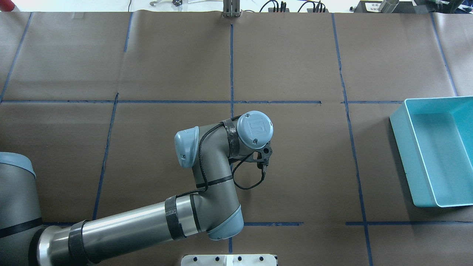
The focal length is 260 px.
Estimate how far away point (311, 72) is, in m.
0.943
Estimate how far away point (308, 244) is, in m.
0.740
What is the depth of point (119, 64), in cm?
94.3
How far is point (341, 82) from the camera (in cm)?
93.3
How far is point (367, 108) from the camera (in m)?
0.893
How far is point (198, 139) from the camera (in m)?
0.489
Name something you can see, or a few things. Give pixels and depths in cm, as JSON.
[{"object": "red cylinder bottle", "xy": [5, 5], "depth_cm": 114.1}, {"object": "aluminium frame post", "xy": [231, 8], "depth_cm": 99.1}]
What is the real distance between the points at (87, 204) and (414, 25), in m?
1.334
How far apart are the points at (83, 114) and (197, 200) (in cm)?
62.2
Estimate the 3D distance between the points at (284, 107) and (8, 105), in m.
0.949
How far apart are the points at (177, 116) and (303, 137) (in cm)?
43.0
